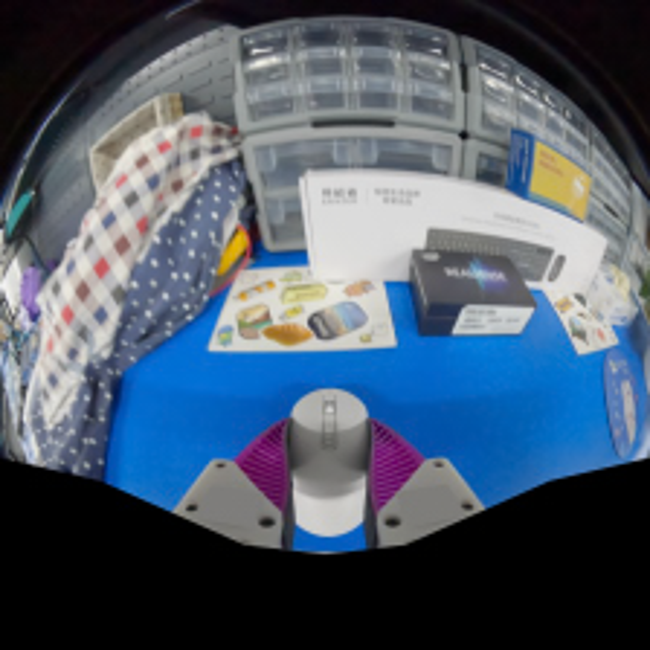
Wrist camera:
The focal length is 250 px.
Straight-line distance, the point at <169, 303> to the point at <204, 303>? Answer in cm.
about 4.9 cm
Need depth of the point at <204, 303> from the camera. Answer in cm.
about 29.8 cm
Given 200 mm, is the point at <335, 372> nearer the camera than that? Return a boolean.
false
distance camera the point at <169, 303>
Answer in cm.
about 26.0 cm
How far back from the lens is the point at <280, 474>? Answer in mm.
about 93 mm
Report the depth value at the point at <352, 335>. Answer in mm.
about 269 mm
